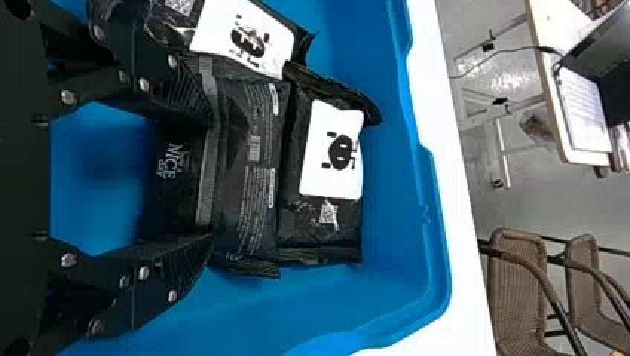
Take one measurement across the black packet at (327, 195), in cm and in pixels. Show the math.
True size ≈ 13.8 cm
Opposite edges: (325, 262), (333, 80)
Size in pixels = sqrt((333 - 325)^2 + (262 - 80)^2) = 182 px
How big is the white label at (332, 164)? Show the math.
True size ≈ 6.4 cm
Opposite edges: (330, 196), (338, 110)
Size in pixels = sqrt((338 - 330)^2 + (196 - 110)^2) = 86 px
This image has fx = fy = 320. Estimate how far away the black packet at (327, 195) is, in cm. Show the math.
Distance from the camera = focal length * true size / size in pixels = 320 * 13.8 / 182 = 24.3 cm
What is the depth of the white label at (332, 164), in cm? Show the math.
Distance from the camera = focal length * true size / size in pixels = 320 * 6.4 / 86 = 23.8 cm
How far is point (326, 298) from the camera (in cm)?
23.4
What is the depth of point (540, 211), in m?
2.37
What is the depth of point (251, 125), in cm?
19.7
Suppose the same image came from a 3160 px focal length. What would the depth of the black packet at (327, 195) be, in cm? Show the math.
Distance from the camera = focal length * true size / size in pixels = 3160 * 13.8 / 182 = 239.6 cm
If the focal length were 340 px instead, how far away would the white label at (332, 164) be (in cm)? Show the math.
Distance from the camera = focal length * true size / size in pixels = 340 * 6.4 / 86 = 25.3 cm
